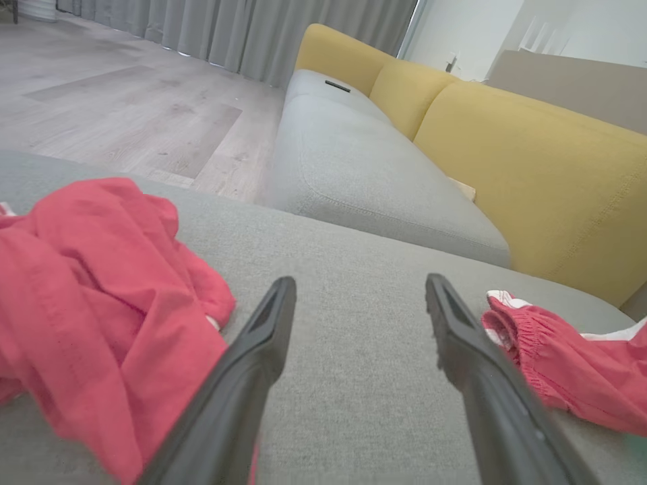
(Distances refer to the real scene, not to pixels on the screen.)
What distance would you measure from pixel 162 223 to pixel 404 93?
194.6cm

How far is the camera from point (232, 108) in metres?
2.21

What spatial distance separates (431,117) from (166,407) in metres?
1.62

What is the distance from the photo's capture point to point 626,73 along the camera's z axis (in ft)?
3.06

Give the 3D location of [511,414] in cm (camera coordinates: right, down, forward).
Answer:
(3.4, 3.2, 5.5)

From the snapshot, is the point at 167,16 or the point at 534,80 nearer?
the point at 534,80

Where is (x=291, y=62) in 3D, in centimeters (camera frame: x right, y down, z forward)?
(-31.1, -179.7, 339.9)

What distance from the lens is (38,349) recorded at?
137 mm

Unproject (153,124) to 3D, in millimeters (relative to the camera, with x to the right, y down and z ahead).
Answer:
(-737, -512, 1524)

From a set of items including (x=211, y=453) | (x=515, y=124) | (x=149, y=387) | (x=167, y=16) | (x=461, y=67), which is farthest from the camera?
(x=167, y=16)

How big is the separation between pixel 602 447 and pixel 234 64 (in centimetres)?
382.3

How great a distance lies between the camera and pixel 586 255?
66.3cm

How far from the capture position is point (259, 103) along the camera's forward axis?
103.08 inches

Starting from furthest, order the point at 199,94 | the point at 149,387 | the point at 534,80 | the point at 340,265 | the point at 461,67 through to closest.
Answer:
the point at 199,94 → the point at 461,67 → the point at 534,80 → the point at 340,265 → the point at 149,387

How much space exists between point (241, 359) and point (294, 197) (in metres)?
0.59

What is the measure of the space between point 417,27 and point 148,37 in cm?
247.5

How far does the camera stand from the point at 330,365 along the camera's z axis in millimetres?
230

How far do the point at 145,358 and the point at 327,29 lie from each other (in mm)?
3006

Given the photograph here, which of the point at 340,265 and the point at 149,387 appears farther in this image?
the point at 340,265

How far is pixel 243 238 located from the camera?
0.34 metres

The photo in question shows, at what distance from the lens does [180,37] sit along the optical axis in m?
3.22

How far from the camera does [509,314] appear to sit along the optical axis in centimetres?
28.3

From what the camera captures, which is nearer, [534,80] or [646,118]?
[646,118]
